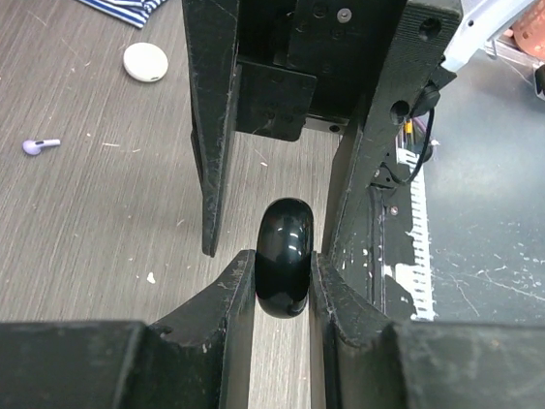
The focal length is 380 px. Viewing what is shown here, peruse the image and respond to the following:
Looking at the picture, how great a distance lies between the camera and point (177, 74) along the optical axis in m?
0.476

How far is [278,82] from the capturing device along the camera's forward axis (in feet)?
0.605

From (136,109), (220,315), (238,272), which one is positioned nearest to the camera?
(220,315)

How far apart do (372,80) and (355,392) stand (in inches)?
5.15

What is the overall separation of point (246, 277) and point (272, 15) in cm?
11.9

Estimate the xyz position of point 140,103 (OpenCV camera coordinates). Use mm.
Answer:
(-152, -117, 444)

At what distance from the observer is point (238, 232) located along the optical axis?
41.4 centimetres

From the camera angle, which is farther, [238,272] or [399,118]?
[399,118]

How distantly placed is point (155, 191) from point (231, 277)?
1.044 feet

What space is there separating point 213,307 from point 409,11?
120 millimetres

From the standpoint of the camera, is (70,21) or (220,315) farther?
(70,21)

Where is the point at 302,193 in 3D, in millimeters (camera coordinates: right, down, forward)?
(36, -13, 458)

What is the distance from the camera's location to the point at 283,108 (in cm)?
19.7

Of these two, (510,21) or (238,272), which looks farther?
(510,21)

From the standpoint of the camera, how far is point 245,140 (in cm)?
46.6

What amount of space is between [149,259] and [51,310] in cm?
9.3

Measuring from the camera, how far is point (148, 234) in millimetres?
386

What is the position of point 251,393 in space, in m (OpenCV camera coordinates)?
(-0.020, 0.178, 0.352)

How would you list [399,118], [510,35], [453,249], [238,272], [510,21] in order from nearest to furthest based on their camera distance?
[238,272] < [399,118] < [510,21] < [453,249] < [510,35]

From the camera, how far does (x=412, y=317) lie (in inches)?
16.92

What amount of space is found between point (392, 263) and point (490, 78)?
44.3cm

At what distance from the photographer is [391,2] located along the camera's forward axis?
0.472ft

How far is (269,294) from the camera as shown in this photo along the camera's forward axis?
13.7cm
